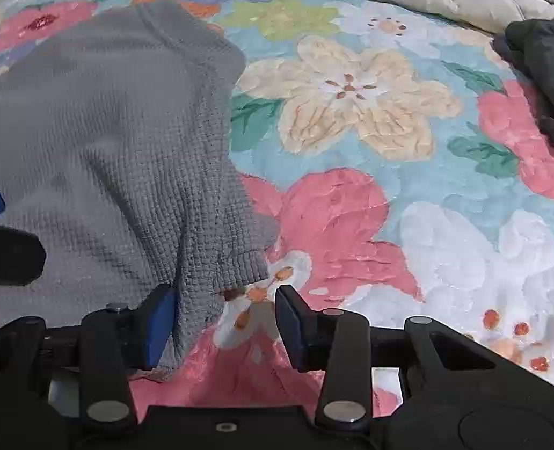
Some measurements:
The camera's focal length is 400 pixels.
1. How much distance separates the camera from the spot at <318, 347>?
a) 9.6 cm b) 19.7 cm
a
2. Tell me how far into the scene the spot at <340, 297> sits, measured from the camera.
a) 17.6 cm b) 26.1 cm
a
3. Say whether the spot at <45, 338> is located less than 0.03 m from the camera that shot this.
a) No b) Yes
a
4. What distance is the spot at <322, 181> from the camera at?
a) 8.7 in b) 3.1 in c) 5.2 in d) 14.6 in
a
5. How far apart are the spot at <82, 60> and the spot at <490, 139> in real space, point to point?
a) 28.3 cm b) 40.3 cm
a
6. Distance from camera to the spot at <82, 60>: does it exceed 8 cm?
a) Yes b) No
a
